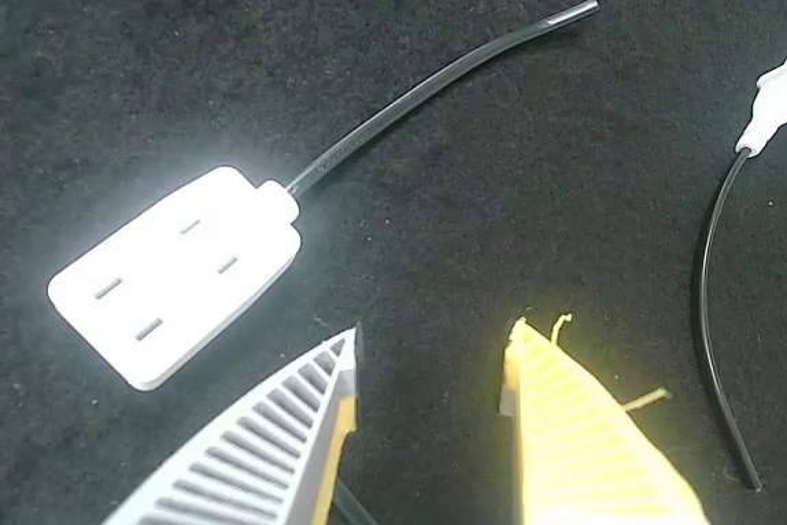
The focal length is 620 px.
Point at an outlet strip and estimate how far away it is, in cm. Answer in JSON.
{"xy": [176, 272], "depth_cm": 13.0}
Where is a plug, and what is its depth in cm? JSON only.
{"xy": [784, 93], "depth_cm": 23.8}
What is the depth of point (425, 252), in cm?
17.5
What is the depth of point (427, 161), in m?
0.181
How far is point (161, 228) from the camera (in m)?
0.132
